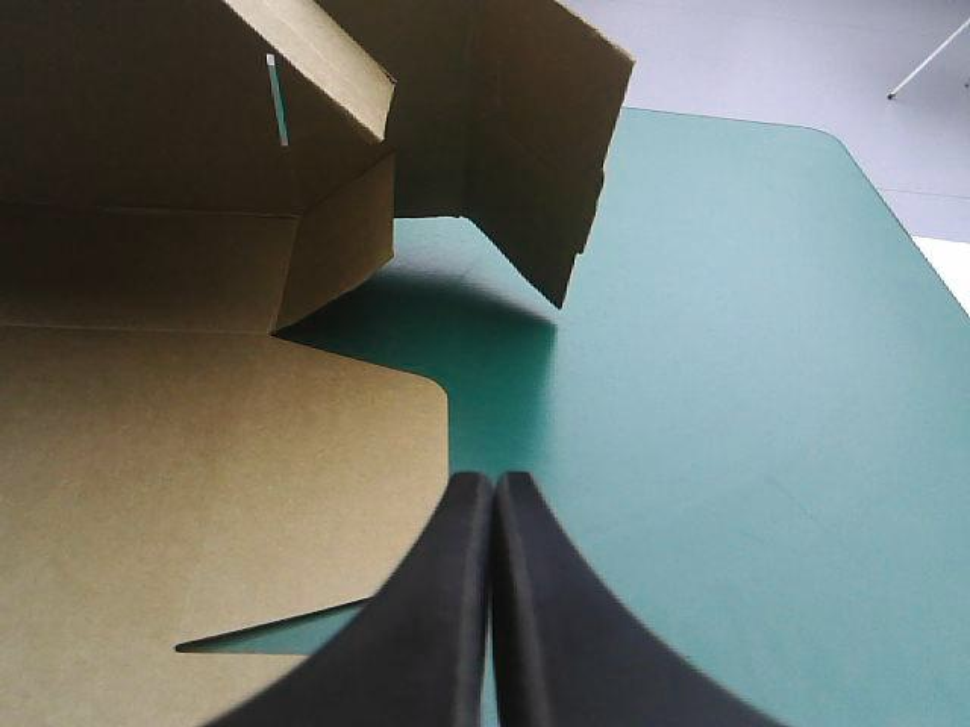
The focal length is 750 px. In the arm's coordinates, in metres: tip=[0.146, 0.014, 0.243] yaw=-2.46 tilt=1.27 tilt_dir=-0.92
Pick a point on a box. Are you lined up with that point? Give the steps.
Box: at (534, 205)
Spot straight below the gripper: below the image
Gap right in the image ≈ 0.030 m
Gap up in the image ≈ 0.253 m
Image right, in the arm's axes = (cos(yaw), sin(yaw)) = (cos(-2.46), sin(-2.46)) = (-0.777, -0.630)
Image up, in the arm's axes = (-sin(yaw), cos(yaw)) = (0.630, -0.777)
Move = gap right × image right + gap up × image up = 0.030 × (-0.777, -0.630) + 0.253 × (0.630, -0.777) = (0.136, -0.215) m
New position = tip + move = (0.146, 0.014) + (0.136, -0.215) = (0.282, -0.201) m
Distance to move = √(0.136² + (-0.215)²) = 0.254 m
Lined up (within 0.02 m)? 0.254 ≥ 0.02, so no
